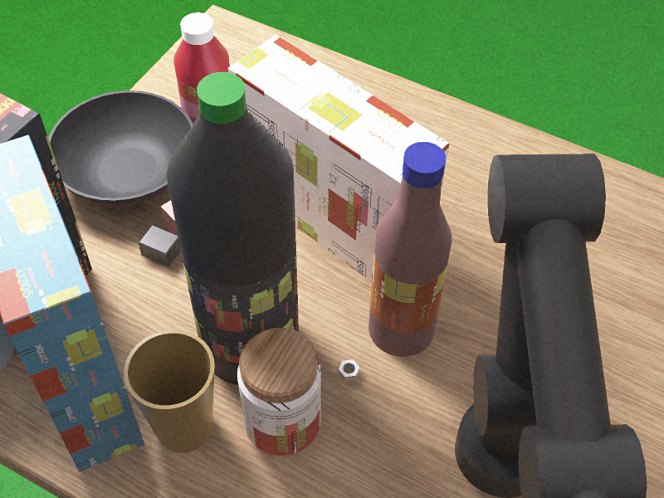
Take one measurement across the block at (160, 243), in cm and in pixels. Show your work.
Real size ≈ 3.0 cm
Edges: (154, 259), (166, 230)
Apparent size = √((166 − 154)² + (259 − 230)²) = 31 px
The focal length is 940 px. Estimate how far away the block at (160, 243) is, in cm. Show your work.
Depth = focal length × real size / apparent size = 940 × 3.0 / 31 = 91.0 cm
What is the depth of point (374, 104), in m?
0.794
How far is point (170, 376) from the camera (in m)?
0.770
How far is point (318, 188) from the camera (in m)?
0.841
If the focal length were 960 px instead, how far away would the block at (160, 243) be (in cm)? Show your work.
Depth = focal length × real size / apparent size = 960 × 3.0 / 31 = 92.9 cm
